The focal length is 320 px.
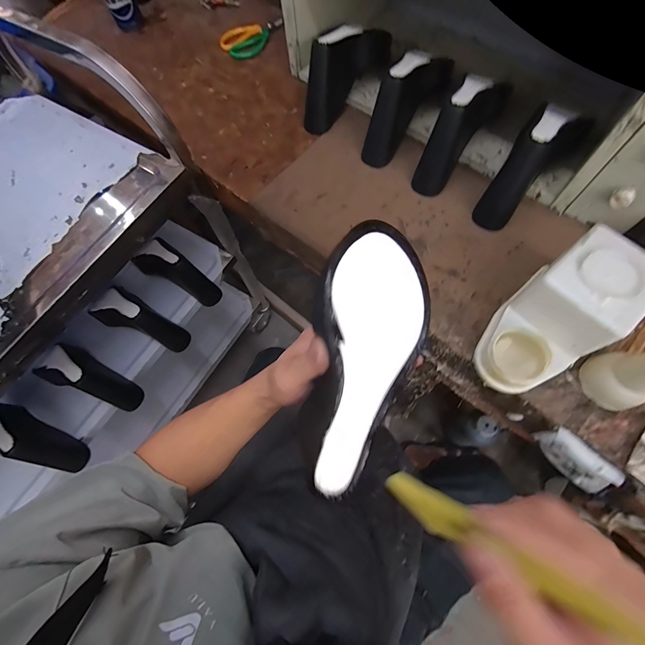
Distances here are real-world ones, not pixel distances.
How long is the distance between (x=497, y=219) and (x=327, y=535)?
51.4cm

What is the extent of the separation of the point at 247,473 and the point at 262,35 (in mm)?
906

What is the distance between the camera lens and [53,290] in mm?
495

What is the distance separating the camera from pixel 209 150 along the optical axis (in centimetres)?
61.4

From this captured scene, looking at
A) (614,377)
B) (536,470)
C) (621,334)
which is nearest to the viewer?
(621,334)

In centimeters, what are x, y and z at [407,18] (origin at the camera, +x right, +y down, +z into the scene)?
(18.7, -67.4, 71.4)

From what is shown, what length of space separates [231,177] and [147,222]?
0.557 ft

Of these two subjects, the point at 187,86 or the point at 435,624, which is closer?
the point at 435,624

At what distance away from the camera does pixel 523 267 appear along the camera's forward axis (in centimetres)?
48.8

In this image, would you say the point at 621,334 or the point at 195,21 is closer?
the point at 621,334

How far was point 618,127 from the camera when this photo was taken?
1.298ft

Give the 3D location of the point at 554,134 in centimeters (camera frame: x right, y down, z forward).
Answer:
(31.0, -25.1, 43.1)

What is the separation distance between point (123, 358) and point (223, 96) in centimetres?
60.4

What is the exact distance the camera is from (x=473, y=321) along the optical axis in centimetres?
46.4

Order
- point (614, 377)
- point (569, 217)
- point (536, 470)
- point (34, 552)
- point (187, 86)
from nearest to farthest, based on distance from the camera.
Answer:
1. point (34, 552)
2. point (614, 377)
3. point (569, 217)
4. point (187, 86)
5. point (536, 470)

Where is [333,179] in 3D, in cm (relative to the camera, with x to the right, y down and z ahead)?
(1.9, -25.4, 57.3)

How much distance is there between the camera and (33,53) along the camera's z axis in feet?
2.022

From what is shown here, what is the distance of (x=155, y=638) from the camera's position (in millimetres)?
195

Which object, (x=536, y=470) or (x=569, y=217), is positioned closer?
(x=569, y=217)

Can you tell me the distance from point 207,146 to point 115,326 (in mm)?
424

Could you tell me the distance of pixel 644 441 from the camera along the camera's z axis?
388 millimetres

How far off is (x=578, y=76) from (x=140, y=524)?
2.996 feet

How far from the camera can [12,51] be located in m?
0.576
